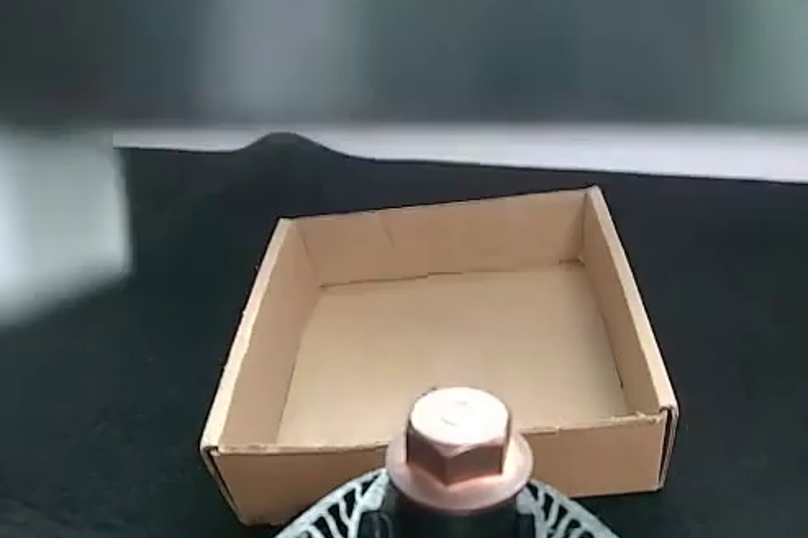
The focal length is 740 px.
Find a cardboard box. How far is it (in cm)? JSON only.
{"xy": [507, 296], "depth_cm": 36.1}
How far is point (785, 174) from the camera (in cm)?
42.0
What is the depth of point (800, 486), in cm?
26.3
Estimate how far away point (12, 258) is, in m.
0.451
